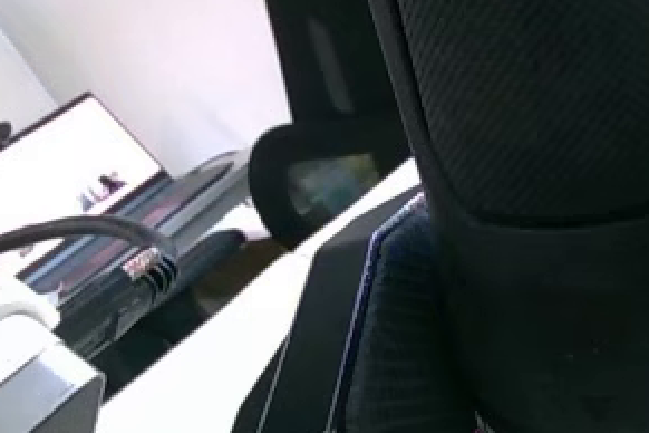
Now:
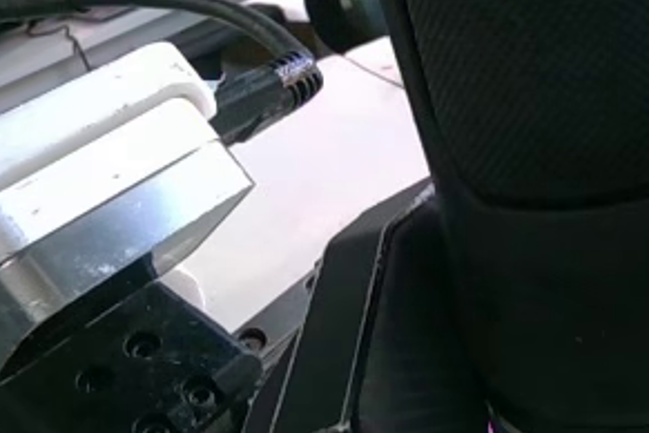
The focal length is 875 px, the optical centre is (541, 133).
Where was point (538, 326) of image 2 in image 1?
on the gripper
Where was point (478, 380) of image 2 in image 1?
on the gripper
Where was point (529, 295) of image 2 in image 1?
on the gripper
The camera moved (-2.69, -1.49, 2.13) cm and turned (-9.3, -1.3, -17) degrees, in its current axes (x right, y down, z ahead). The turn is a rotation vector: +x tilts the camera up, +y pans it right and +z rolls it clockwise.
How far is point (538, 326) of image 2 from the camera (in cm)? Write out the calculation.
In image 1: it moves with the camera, so can't triangulate
Depth by eye ≈ 7.7 cm
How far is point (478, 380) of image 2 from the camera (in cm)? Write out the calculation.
In image 1: it moves with the camera, so can't triangulate
Depth by eye ≈ 8.6 cm
